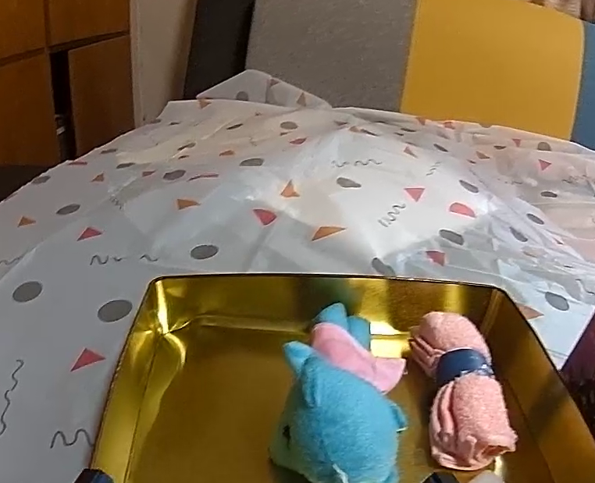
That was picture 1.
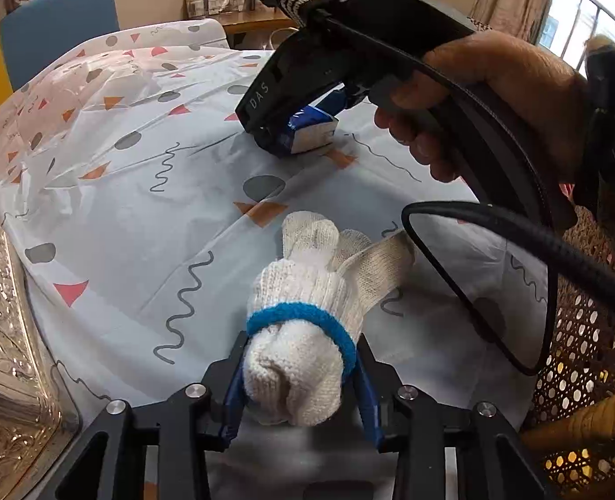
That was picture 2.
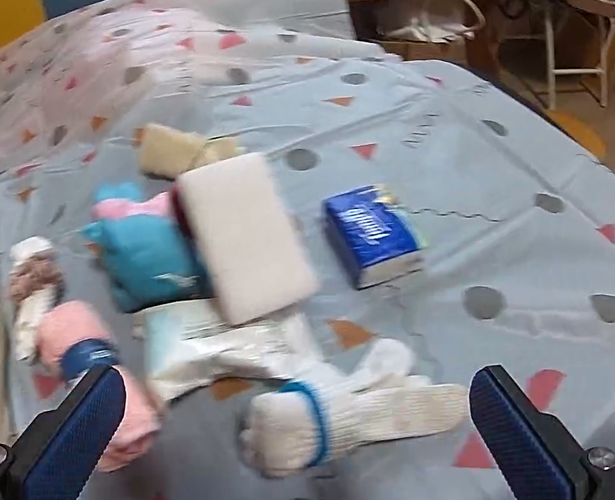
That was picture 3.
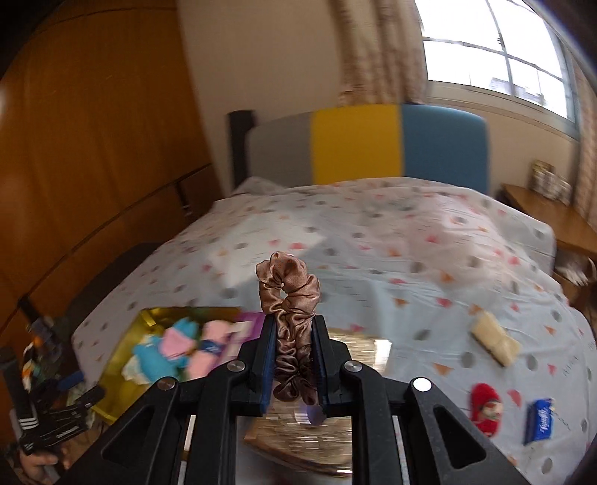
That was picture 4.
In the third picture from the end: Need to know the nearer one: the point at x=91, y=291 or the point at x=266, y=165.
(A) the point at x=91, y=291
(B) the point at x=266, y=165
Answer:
A
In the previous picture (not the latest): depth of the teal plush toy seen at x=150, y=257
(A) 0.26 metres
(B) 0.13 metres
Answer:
A
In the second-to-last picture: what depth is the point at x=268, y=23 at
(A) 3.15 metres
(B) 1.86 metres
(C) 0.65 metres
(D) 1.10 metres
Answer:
C
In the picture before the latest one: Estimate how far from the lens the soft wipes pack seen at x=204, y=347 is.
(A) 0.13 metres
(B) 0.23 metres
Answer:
B
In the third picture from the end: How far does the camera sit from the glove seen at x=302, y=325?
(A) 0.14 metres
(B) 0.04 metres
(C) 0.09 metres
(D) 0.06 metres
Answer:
C
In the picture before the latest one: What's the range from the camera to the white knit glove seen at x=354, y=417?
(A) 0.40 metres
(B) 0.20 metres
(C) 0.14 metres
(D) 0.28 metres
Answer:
B
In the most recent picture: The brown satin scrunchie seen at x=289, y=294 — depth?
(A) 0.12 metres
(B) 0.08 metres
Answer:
A
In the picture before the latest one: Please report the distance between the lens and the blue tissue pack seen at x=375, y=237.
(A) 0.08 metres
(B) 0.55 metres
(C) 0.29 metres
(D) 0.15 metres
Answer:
C
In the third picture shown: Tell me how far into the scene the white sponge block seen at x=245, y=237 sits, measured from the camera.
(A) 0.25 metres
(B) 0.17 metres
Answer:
A
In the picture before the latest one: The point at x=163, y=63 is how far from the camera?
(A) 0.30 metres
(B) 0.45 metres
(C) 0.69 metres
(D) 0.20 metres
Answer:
B
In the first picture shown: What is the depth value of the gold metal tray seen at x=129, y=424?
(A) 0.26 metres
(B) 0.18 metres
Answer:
A
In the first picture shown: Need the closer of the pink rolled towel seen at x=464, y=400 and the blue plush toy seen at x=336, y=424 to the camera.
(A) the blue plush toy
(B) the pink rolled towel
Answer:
A
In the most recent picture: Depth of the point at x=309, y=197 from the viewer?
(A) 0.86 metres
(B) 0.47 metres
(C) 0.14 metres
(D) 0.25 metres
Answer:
A
